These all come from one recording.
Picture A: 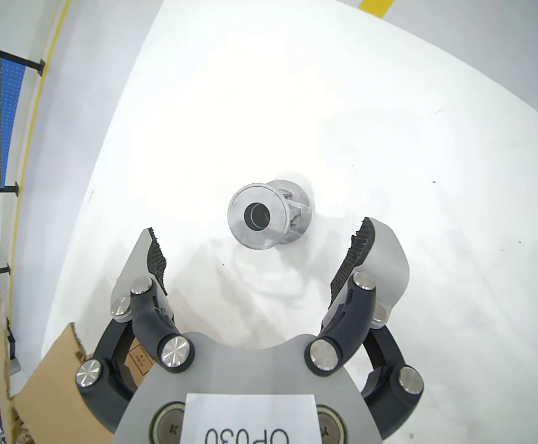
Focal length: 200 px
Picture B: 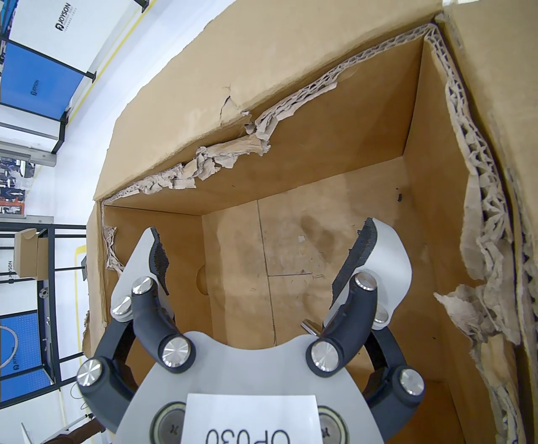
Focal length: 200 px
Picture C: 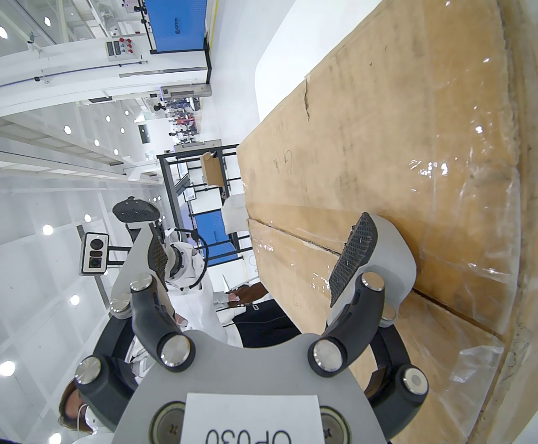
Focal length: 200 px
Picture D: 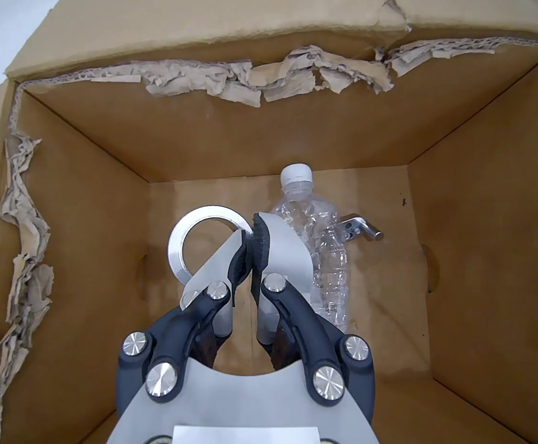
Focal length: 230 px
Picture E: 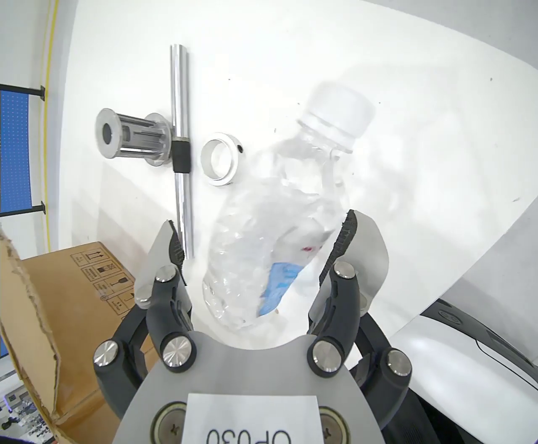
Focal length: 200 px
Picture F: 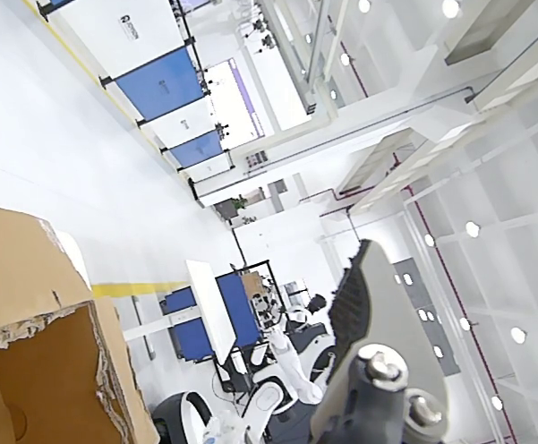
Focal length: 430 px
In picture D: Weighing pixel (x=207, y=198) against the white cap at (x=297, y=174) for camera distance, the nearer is the white cap at (x=297, y=174).
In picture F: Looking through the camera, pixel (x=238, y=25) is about 6769 millimetres away.
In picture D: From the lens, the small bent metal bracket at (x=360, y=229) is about 228 millimetres away.
